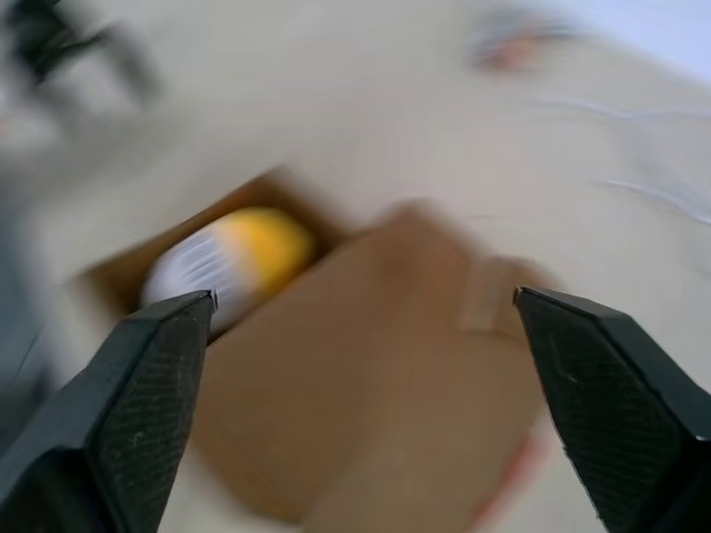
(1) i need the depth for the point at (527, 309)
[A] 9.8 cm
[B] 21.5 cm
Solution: A
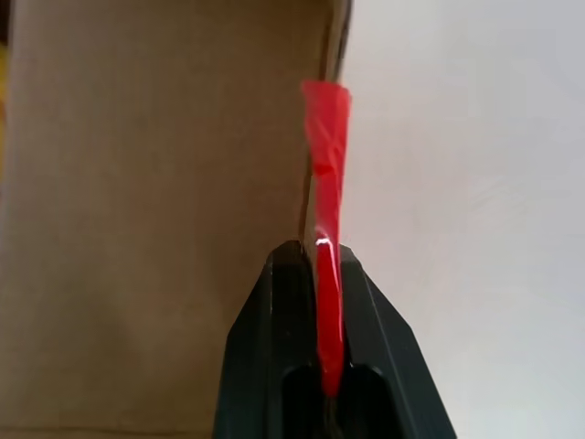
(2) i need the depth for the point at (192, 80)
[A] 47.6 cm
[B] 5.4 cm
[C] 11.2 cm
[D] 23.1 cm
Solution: C
